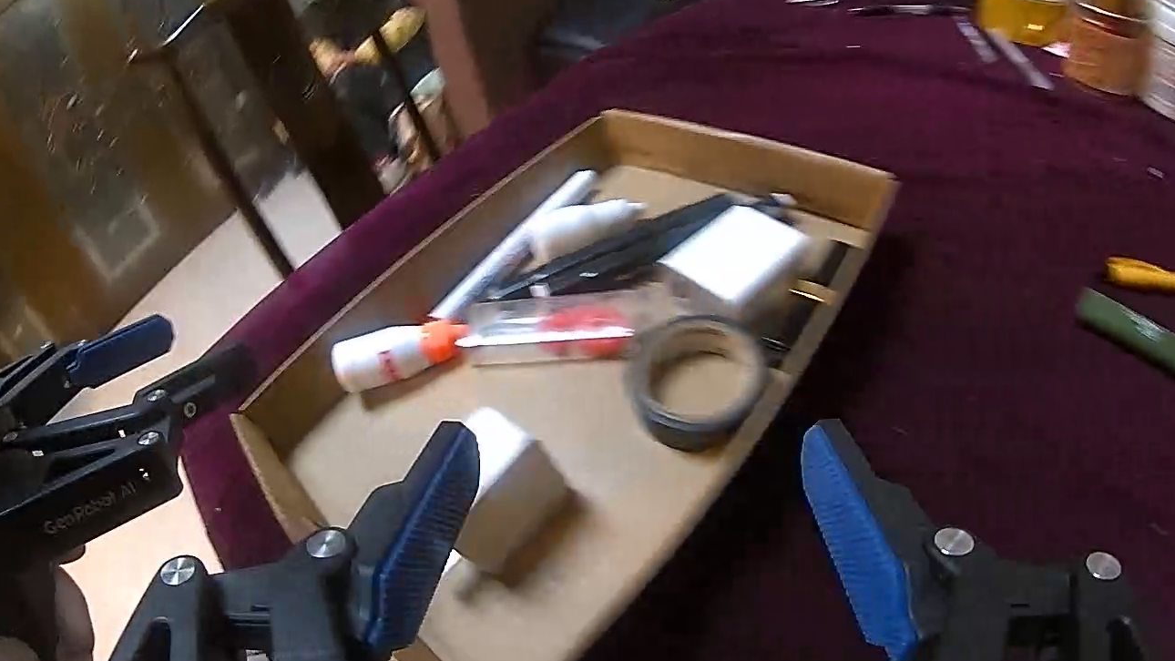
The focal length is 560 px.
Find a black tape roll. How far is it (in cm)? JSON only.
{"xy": [679, 339], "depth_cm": 23.8}
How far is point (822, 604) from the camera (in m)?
0.16
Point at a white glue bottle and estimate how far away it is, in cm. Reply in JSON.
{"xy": [385, 356], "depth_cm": 25.2}
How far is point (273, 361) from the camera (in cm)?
29.6
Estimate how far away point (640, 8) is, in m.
1.40
